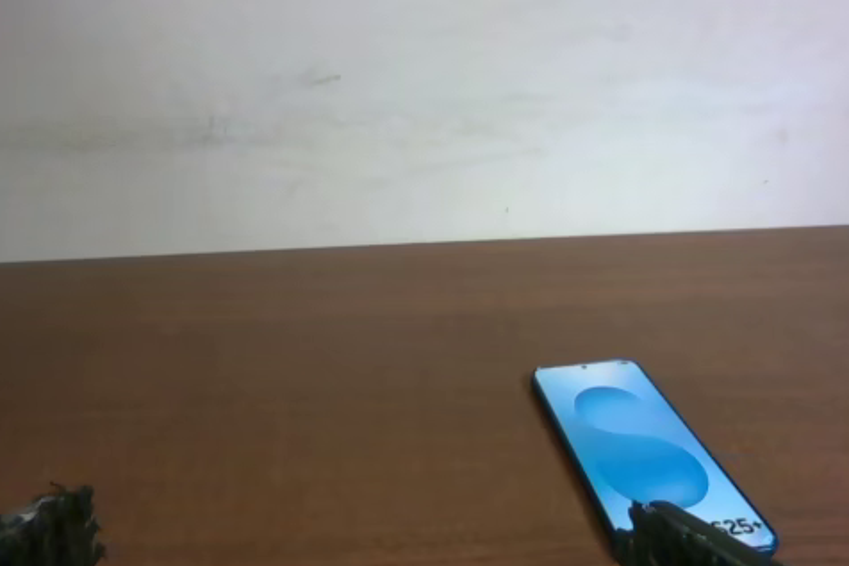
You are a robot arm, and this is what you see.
Question: Along the direction of approach, how far does the smartphone lie ahead of the tips in cm? Leave out the unit.
Answer: 19.0

Question: How far is the smartphone displaced sideways from the gripper fingers in cm?
Answer: right by 15.4

